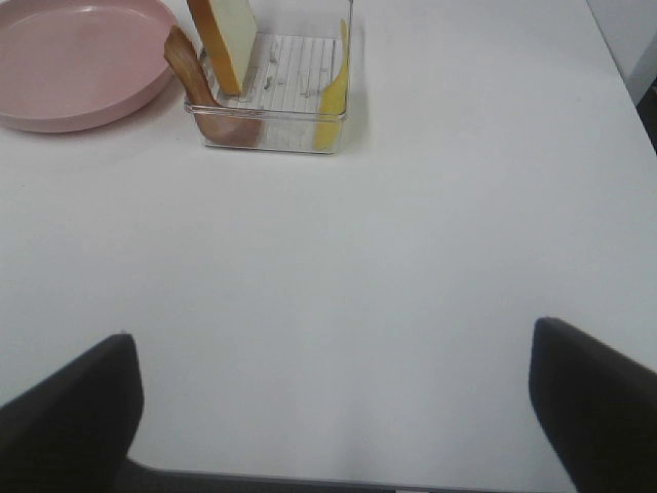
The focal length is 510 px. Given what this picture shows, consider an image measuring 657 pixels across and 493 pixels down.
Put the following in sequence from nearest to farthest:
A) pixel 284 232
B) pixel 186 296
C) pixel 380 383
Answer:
pixel 380 383, pixel 186 296, pixel 284 232

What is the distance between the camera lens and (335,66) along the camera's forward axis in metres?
0.525

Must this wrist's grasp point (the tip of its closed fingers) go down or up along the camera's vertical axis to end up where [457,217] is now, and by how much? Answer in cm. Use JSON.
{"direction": "up", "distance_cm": 4.0}

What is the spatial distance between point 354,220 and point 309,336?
10.5 centimetres

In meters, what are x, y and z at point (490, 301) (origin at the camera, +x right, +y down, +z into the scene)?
(0.116, 0.053, 0.371)

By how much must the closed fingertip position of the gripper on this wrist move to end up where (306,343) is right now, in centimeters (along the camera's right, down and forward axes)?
(-1.5, 4.7, 22.7)

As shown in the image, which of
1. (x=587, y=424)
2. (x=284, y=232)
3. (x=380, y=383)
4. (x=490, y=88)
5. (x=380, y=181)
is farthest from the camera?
(x=490, y=88)

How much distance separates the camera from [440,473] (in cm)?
30.4

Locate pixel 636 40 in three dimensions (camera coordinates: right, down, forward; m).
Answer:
(0.304, -0.185, 0.512)

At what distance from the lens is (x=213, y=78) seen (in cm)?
47.8

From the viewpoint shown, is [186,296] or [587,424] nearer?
[587,424]

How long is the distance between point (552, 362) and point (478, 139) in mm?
385

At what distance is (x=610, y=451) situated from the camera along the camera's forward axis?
0.092m

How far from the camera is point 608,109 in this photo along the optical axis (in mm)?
498

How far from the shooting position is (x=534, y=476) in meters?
0.304

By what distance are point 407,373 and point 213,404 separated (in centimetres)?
12.6

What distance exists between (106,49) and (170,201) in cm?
21.0

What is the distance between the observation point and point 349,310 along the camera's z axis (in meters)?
0.363

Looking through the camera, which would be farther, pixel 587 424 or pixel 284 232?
pixel 284 232

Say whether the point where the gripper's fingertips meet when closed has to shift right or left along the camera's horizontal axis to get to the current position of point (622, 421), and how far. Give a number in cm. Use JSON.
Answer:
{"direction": "right", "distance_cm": 5.0}

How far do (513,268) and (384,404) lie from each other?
0.146m

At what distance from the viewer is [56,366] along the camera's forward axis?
33.4 cm

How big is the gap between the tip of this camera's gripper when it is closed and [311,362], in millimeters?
227

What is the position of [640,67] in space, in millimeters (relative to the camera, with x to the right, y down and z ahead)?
(308, -159, 513)

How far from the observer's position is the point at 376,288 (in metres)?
0.374

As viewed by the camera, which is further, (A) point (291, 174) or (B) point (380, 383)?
(A) point (291, 174)

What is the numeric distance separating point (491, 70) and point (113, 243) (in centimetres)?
39.6
